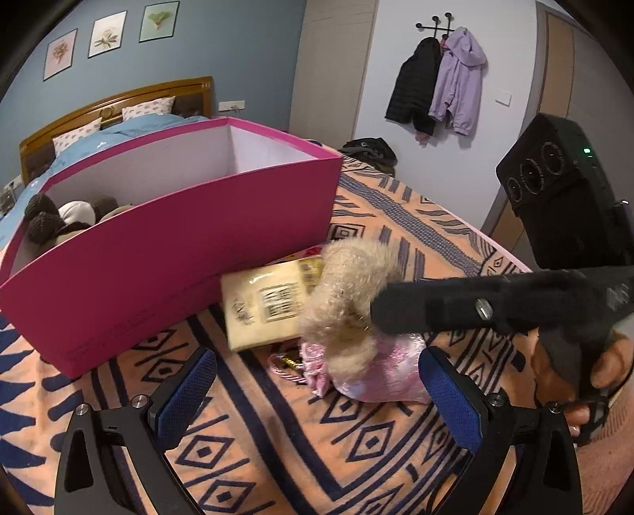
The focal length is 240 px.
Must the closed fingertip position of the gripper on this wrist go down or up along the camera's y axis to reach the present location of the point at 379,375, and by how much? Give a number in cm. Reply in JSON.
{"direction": "down", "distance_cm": 2.5}

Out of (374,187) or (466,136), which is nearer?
(374,187)

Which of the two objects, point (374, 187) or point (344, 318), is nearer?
point (344, 318)

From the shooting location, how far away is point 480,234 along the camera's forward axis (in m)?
0.417

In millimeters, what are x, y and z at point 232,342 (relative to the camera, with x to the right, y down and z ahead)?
(-55, 40, 145)

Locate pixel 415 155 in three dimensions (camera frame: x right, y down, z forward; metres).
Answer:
(0.623, -0.802, 1.342)

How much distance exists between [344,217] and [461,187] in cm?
128.8

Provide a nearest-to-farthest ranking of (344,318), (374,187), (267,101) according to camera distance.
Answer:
(344,318) < (374,187) < (267,101)

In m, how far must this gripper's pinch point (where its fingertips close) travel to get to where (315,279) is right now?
0.046

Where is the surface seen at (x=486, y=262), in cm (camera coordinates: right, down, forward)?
(25.6, -2.7, 30.9)

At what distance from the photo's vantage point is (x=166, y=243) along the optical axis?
0.127 metres

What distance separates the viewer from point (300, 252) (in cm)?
21.6

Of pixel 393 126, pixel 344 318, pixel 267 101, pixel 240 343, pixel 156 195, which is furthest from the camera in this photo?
pixel 267 101

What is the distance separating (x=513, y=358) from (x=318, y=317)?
228mm

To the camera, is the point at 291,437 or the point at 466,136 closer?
the point at 291,437

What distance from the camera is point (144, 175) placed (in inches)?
10.00

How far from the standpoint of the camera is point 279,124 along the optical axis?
205.7 cm

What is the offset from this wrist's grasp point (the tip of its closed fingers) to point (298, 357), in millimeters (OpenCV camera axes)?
(-14, 20, 36)

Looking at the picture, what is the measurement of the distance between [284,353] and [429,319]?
11.9cm

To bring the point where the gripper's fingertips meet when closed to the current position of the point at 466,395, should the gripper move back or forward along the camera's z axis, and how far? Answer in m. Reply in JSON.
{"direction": "back", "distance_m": 0.064}

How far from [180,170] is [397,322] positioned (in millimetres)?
360

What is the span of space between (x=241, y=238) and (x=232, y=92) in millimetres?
2240

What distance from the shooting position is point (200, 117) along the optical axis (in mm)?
1327

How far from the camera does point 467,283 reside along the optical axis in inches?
2.74

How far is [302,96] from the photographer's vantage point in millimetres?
1796

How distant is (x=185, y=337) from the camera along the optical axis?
16.7 cm

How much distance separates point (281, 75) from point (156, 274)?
2466mm
